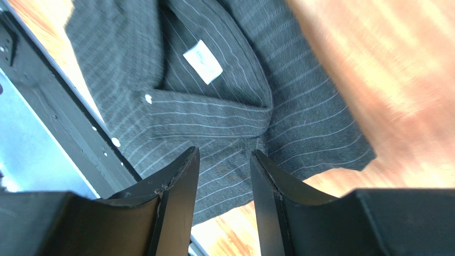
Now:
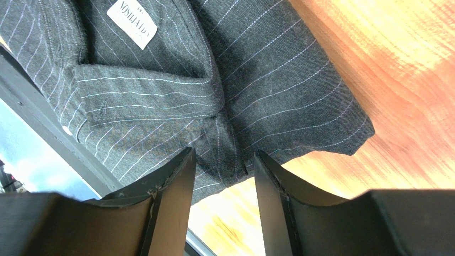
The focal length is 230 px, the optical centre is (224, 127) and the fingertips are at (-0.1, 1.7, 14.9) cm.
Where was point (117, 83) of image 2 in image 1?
[185, 105]
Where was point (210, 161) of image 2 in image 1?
[247, 172]
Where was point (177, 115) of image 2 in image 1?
[229, 134]
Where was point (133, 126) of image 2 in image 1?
[186, 141]
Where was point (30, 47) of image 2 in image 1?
[99, 71]
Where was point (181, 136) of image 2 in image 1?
[225, 151]
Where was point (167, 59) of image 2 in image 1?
[225, 92]
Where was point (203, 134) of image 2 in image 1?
[243, 149]
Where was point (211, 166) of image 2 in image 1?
[247, 177]
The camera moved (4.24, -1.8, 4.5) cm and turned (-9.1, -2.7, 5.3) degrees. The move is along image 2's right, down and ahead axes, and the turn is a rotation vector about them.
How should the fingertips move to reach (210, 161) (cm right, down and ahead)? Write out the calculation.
Same point in image 1: (247, 172)
Lens distortion: small
Without the rotation = (247, 172) rotated by (9.1, 2.7, -5.3) degrees = (260, 132)
Parallax in x = 260 - 210 = 50 px
Pixels from centre = 260 - 224 = 36 px
Depth = (focal length * move right - pixels from centre * move ahead) / parallax = (230 * 4.24 - 36 * 4.5) / 50 = (975.2 - 162) / 50 = 813.2 / 50 = 16.3 cm
Right of the camera = (x - centre x) * depth / focal length = (210 - 224) * 16.3 / 230 = -1.0 cm
Down from the camera = (y - centre y) * depth / focal length = (161 - 127) * 16.3 / 230 = 2.4 cm
From the fingertips = (right, down, depth) - fingertips = (-1.0, 2.4, 16.3) - (-0.1, 1.7, 14.9) = (-0.9, 0.7, 1.4) cm
Between the fingers? maybe
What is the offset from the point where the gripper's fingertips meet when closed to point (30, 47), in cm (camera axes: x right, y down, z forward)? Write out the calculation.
Same point in image 1: (99, 71)
Lens distortion: small
Without the rotation = (99, 71) rotated by (9.1, 2.7, -5.3) degrees = (101, 44)
Parallax in x = 101 - 30 = 71 px
Pixels from centre = 101 - 224 = -123 px
Depth = (focal length * move right - pixels from centre * move ahead) / parallax = (230 * 4.24 - (-123) * 4.5) / 71 = (975.2 - (-553.5)) / 71 = 1528.7 / 71 = 21.5 cm
Right of the camera ≈ -18.4 cm
Down from the camera ≈ -7.6 cm
From the fingertips = (right, down, depth) - fingertips = (-18.4, -7.6, 21.5) - (-0.1, 1.7, 14.9) = (-18.3, -9.3, 6.6) cm
Between the fingers? no
